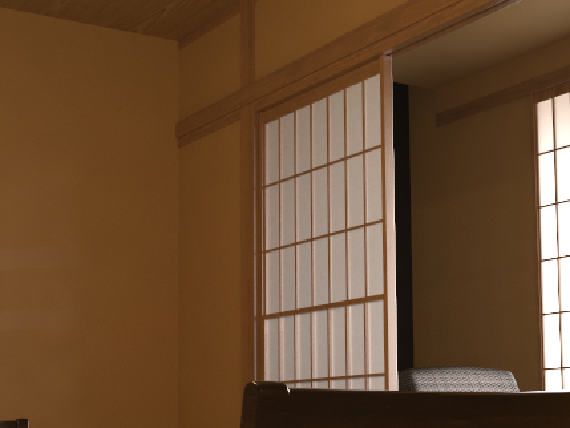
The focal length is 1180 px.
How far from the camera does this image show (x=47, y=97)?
5.81 m

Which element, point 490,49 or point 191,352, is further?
point 490,49

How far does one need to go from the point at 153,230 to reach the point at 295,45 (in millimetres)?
1342

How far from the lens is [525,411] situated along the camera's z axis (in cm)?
118

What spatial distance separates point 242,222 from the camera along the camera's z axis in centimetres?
543

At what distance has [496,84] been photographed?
6562mm

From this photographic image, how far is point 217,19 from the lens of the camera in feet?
19.2

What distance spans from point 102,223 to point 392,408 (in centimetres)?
484

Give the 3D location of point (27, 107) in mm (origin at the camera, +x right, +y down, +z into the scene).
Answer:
(-1210, -500, 5751)

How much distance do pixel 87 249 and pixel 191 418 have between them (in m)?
0.96

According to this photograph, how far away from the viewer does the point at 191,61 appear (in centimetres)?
606

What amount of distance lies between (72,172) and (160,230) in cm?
52

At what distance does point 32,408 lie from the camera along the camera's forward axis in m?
5.52

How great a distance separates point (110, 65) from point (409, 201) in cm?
211

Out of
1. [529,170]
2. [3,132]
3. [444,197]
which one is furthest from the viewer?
[444,197]

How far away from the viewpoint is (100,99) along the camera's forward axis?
5.95 meters

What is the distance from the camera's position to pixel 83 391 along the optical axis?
223 inches

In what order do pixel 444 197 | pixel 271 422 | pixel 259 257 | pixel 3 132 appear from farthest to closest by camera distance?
1. pixel 444 197
2. pixel 3 132
3. pixel 259 257
4. pixel 271 422

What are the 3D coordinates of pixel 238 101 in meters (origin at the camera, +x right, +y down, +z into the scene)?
(-0.21, -0.52, 5.55)

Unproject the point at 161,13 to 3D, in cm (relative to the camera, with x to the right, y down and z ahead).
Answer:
(-59, -96, 583)

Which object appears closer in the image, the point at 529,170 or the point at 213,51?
the point at 213,51

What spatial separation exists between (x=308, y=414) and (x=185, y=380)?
15.8 feet

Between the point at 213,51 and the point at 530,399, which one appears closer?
the point at 530,399
